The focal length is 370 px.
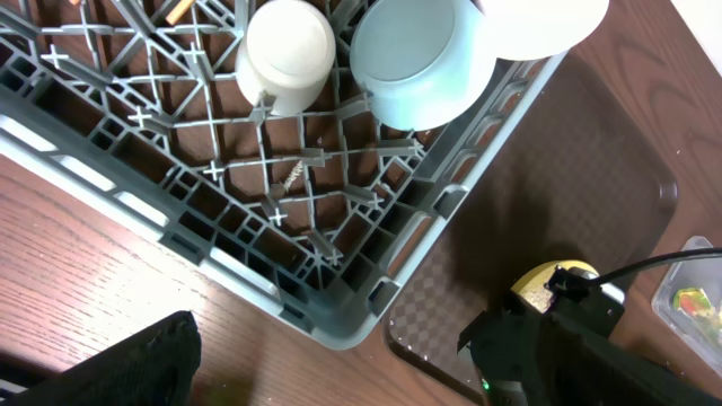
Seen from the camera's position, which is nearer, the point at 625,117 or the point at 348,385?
the point at 348,385

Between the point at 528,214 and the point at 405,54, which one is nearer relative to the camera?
the point at 405,54

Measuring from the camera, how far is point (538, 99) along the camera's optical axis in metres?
0.432

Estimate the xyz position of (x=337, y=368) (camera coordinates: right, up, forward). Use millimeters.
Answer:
(-27, -175, 390)

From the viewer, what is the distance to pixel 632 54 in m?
0.472

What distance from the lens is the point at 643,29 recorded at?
1.550 ft

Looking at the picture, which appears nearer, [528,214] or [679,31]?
[528,214]

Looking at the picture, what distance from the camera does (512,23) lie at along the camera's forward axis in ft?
0.982

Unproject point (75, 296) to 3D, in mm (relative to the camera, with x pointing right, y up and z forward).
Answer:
(-243, -77, 305)

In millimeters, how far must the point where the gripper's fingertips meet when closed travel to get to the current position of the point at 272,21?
205

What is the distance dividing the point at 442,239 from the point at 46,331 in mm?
375

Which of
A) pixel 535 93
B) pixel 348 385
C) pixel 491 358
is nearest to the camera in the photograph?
pixel 491 358

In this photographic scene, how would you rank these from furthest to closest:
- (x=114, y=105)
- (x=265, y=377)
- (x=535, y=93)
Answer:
(x=265, y=377) > (x=535, y=93) > (x=114, y=105)

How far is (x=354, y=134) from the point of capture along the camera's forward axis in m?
0.359

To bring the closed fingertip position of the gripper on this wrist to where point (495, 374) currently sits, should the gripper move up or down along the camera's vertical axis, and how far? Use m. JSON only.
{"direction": "down", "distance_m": 0.065}

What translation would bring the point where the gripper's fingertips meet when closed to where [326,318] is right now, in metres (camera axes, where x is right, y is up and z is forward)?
(-0.029, -0.060, 0.206)

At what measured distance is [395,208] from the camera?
1.217 ft

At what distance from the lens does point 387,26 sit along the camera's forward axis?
0.273 metres

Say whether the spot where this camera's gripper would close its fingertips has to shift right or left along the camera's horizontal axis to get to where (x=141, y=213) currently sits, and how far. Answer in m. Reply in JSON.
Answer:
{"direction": "left", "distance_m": 0.140}

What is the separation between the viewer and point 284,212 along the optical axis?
0.334 meters

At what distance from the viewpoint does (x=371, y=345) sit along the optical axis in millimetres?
399

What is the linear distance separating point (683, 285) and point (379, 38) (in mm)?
584

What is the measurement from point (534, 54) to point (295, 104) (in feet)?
0.679

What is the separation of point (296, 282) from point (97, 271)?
6.60 inches

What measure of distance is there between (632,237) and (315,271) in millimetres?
454

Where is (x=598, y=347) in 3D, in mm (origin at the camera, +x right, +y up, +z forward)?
(47, -29, 72)

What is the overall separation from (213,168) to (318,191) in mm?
97
